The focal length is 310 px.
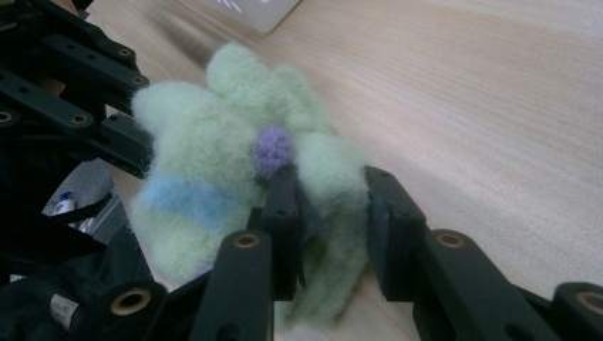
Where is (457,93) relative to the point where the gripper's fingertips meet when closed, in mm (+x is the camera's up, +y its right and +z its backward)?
(37, 52, -8)

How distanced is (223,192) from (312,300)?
4.2cm

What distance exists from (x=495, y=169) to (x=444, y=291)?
6.3 centimetres

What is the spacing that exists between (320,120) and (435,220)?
57mm

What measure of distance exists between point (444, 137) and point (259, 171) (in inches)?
2.77

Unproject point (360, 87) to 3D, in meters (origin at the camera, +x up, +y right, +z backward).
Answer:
(0.039, 0.028, -0.143)

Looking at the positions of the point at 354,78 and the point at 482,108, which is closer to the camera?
the point at 482,108

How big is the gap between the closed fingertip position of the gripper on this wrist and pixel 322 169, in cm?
2.4

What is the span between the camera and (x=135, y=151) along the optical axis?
12.6 centimetres

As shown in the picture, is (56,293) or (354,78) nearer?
(354,78)

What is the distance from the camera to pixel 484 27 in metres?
0.127

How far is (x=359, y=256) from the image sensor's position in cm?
8.8

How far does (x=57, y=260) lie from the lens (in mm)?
382

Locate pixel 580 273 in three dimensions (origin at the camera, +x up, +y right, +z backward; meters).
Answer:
(-0.027, 0.074, -0.081)

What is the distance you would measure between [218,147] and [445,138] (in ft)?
0.273

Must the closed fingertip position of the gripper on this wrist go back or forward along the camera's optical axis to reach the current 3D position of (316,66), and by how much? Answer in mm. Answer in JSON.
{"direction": "forward", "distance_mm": 51}

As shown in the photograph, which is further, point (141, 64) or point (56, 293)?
point (56, 293)

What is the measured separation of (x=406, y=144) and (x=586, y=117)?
5.5 centimetres

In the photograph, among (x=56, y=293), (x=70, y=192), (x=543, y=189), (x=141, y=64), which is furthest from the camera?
(x=70, y=192)

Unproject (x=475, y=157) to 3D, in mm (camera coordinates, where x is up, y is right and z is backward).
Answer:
(5, 61, -107)

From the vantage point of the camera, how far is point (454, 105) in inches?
4.65

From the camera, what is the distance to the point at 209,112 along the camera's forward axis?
106 mm

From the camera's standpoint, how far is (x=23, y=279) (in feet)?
1.017

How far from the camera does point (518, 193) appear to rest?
9.6 centimetres

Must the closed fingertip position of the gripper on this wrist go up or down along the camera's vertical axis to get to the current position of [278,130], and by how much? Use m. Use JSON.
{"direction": "up", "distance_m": 0.020}

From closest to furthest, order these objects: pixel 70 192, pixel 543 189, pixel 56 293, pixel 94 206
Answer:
1. pixel 543 189
2. pixel 56 293
3. pixel 94 206
4. pixel 70 192

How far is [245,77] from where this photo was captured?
0.104m
